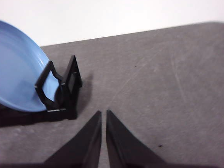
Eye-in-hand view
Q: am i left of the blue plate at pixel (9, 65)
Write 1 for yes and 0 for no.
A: 0
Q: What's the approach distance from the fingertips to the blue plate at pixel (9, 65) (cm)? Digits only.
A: 21.6
